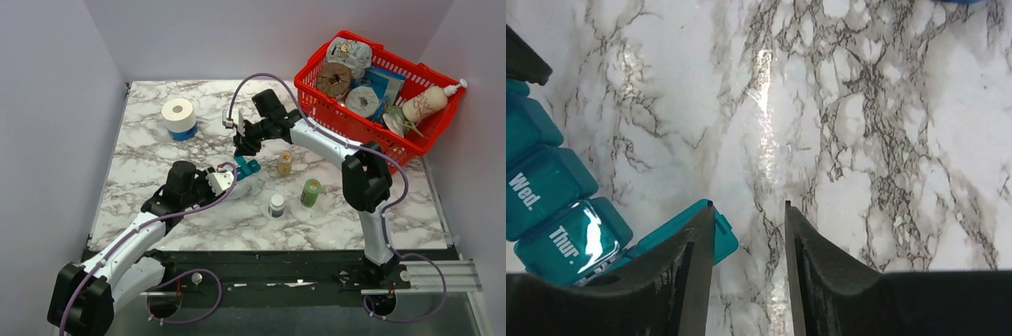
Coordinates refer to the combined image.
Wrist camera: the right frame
Q: Figure out whether the organiser located at (534, 191) lies left or right of the hand.
A: left
Q: Where along the depth axis is the organiser located at (534, 191), counting from the camera (centimeters)? A rough figure will do.
A: ~14 centimetres
